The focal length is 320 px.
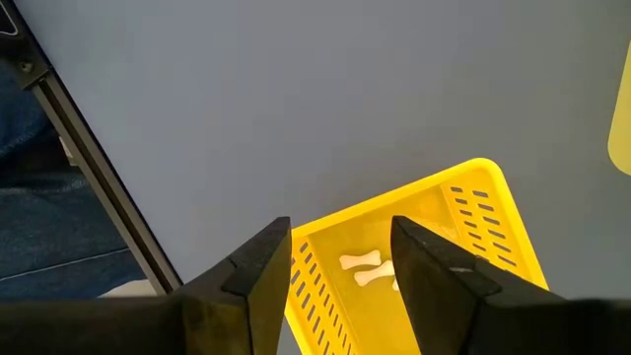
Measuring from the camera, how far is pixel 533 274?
136 millimetres

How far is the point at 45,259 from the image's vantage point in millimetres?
285

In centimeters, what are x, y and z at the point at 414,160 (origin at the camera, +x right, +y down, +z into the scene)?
(6.0, -1.0, 19.3)

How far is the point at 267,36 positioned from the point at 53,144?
212 millimetres

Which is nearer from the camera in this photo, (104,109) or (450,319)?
(450,319)

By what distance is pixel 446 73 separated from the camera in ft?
0.603

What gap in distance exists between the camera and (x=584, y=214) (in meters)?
0.185

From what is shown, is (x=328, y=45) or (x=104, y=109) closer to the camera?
(x=328, y=45)

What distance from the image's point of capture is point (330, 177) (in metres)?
0.201

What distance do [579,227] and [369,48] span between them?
0.162m

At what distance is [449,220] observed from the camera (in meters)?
0.193

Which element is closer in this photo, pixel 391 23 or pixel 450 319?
pixel 450 319

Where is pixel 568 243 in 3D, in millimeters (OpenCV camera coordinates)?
(150, 39, 188)

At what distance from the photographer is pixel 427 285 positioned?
8.0cm

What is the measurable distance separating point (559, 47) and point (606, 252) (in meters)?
0.122

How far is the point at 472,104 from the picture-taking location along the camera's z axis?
0.184 metres

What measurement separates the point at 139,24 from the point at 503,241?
0.798 ft

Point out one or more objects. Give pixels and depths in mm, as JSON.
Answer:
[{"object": "slotted yellow basket", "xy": [463, 212], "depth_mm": 181}]
